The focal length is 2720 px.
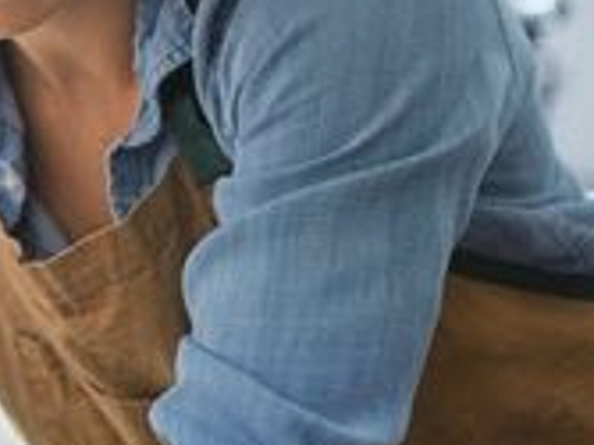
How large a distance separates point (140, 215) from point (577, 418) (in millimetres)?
208

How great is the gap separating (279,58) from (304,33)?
0.01 metres

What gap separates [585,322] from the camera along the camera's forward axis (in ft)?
3.93

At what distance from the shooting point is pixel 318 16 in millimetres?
1042

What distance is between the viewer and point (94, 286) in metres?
1.16

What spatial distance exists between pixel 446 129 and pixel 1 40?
25 cm

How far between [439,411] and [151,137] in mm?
174

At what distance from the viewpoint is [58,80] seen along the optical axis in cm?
122

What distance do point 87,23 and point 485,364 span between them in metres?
0.22

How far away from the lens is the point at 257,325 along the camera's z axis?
3.28 feet

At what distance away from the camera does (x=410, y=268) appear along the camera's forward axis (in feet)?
3.36

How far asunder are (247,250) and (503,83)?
15 cm

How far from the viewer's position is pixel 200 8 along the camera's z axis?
109 centimetres

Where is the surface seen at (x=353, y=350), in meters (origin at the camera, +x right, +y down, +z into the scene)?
(0.02, 0.05, 1.00)

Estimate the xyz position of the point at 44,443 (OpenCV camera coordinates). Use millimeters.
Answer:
(-120, 105, 1293)

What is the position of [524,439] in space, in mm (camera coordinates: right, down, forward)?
(96, 92, 1181)

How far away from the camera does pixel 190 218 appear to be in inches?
45.2

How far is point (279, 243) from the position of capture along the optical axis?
3.31ft
